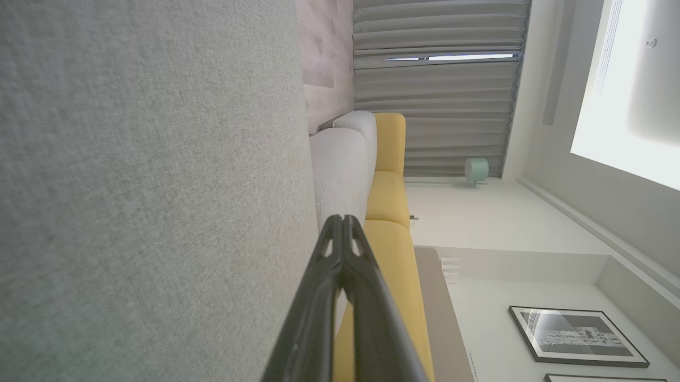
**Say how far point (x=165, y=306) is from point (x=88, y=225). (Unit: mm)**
Straight line: 67 mm.

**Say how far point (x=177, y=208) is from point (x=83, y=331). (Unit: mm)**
Straight line: 76 mm.

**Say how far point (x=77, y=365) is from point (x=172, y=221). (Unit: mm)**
Straight line: 81 mm.

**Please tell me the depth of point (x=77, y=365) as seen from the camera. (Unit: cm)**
Estimated at 11.0 cm.

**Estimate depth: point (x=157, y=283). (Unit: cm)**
About 15.2 cm.

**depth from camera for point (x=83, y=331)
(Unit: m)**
Maybe 0.113 m.

